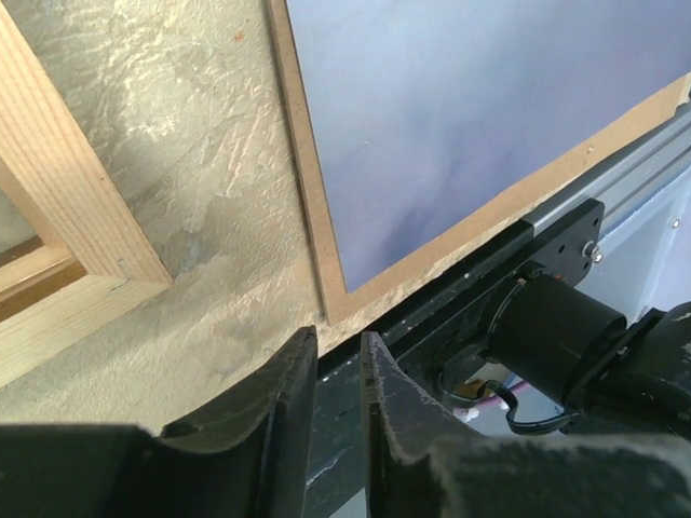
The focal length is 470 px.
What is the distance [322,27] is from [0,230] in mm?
99

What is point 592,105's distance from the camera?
0.248m

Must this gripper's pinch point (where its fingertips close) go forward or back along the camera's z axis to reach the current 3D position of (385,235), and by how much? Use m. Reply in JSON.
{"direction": "forward", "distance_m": 0.043}

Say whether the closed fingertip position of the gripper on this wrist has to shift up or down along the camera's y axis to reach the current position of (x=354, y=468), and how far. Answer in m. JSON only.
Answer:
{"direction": "down", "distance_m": 0.097}

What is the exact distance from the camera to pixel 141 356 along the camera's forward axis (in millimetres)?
151

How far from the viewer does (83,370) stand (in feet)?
0.460

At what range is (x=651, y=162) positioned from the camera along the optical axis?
354mm

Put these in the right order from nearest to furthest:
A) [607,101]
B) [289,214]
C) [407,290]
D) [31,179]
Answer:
[31,179] → [289,214] → [407,290] → [607,101]

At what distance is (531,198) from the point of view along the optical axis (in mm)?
252

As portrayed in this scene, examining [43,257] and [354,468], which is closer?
[43,257]

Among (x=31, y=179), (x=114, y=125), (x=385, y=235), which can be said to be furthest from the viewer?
(x=385, y=235)

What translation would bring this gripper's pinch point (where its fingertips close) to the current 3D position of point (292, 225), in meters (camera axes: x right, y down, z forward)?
(-0.016, -0.038, 0.016)

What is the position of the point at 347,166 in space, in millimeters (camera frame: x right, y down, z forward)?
(1, -32, 162)

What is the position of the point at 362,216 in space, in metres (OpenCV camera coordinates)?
(0.007, -0.016, 0.178)

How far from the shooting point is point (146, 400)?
0.523ft

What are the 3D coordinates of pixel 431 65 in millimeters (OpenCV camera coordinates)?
(31, -70, 167)

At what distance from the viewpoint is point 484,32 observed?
0.576 feet

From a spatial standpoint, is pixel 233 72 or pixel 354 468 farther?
pixel 354 468

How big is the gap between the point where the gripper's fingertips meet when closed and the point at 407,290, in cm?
8.6

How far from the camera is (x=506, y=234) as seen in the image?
0.274 metres

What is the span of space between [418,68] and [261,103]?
61 millimetres

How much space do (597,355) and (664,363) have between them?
0.125ft

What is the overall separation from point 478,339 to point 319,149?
168mm

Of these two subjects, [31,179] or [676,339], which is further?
[676,339]

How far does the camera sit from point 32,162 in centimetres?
9.3

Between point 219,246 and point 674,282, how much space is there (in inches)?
21.23

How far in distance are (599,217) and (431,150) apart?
192 mm
